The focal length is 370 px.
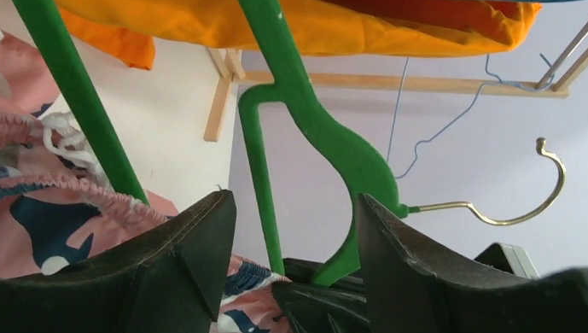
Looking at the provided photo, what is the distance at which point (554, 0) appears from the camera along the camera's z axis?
0.211 m

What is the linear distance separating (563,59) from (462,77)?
25.4 cm

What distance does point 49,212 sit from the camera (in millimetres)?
165

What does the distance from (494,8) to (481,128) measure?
1.791ft

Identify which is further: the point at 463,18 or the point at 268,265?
the point at 268,265

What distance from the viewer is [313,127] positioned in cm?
14.8

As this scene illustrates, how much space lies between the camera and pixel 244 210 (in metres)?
0.826

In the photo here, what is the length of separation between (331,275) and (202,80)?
1.608ft

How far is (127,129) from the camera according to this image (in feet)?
1.435

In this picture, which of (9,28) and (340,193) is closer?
(9,28)

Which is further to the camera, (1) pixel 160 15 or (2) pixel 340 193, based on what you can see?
(2) pixel 340 193

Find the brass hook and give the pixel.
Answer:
[529,215]

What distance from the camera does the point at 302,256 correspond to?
0.810 metres

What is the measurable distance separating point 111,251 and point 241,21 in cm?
19.3

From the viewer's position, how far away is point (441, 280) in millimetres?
60

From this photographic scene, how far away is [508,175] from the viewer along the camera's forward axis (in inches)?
29.81

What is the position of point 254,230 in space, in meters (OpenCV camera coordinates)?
(-0.086, 0.139, 0.820)

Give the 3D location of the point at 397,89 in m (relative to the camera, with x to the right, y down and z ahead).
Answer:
(0.182, -0.136, 0.643)
